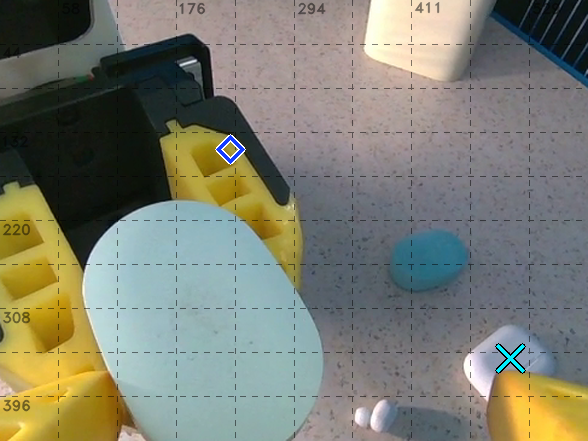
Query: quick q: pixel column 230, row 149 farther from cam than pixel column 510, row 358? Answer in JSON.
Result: {"estimate": false}
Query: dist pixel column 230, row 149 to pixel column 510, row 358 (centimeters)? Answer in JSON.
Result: {"estimate_cm": 27}
